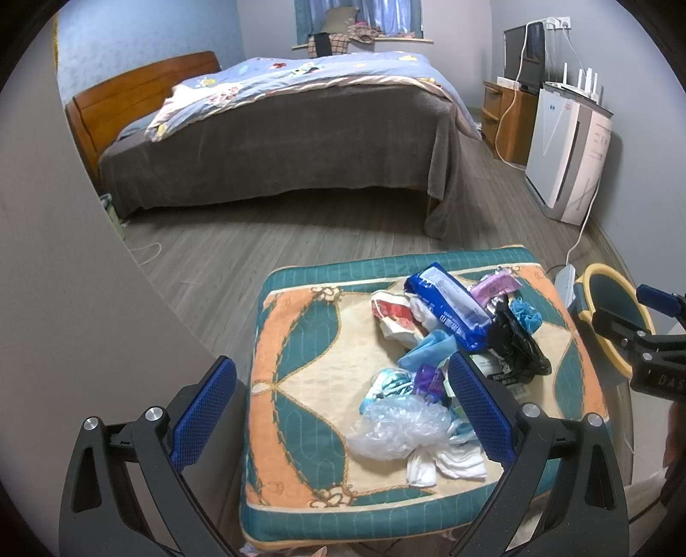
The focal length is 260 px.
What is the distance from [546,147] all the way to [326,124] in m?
1.000

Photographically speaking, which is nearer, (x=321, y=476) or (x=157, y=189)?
(x=321, y=476)

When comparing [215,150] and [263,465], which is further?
[215,150]

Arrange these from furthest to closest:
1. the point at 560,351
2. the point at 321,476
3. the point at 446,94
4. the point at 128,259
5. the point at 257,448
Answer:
1. the point at 446,94
2. the point at 560,351
3. the point at 257,448
4. the point at 321,476
5. the point at 128,259

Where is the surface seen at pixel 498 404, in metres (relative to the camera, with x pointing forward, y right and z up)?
(0.071, 0.052, -0.041)

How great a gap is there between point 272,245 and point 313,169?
0.983 feet

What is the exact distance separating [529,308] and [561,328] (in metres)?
0.082

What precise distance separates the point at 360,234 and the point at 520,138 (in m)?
1.301

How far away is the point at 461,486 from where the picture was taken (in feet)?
0.676

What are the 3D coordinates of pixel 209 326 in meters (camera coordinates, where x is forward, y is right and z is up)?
(0.680, -0.384, -0.124)

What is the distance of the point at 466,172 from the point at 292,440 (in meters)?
1.386

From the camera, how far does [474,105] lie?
2320 millimetres

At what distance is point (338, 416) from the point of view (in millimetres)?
289

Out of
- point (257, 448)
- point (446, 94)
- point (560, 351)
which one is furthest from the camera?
point (446, 94)

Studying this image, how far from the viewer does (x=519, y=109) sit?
1.033 m

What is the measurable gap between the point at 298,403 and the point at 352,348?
10.5cm

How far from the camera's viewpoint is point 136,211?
125.9cm

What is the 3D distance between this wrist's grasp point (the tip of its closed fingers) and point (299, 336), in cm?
25.2

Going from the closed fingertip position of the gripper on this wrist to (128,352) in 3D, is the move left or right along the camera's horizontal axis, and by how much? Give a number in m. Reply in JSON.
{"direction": "left", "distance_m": 0.200}

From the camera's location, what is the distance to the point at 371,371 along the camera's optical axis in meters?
0.328

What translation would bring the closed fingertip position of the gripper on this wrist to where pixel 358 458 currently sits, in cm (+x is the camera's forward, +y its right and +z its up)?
(12.1, 1.8, -16.5)

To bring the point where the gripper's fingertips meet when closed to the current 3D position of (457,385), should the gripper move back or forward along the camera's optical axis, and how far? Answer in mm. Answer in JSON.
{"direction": "back", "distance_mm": 28}

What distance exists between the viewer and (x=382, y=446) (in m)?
0.226

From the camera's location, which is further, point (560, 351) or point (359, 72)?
point (359, 72)

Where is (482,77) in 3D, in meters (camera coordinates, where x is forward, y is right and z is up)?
(2.014, 1.608, 2.358)

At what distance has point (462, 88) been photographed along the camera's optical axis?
2214 mm

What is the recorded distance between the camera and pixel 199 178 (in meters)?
0.954
